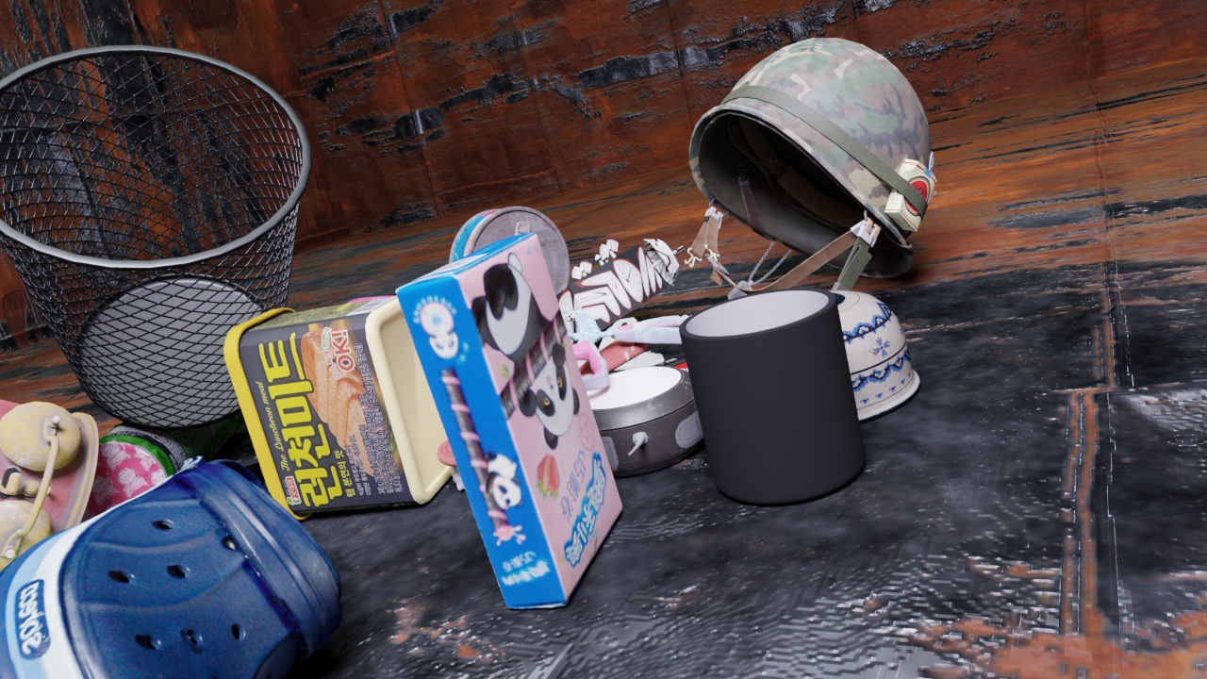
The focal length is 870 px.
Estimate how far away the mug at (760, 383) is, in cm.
45.6
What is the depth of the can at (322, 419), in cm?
54.9
